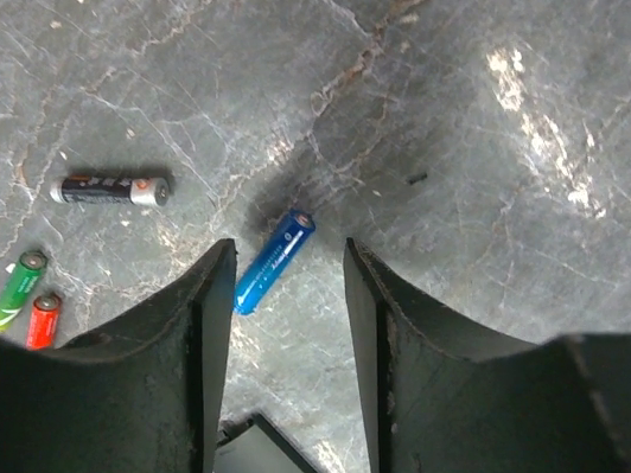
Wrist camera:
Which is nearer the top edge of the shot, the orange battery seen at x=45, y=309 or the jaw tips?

The jaw tips

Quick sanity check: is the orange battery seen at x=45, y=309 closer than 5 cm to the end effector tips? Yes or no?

No

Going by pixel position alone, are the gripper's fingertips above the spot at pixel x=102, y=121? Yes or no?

No

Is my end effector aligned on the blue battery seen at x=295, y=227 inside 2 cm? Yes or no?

Yes

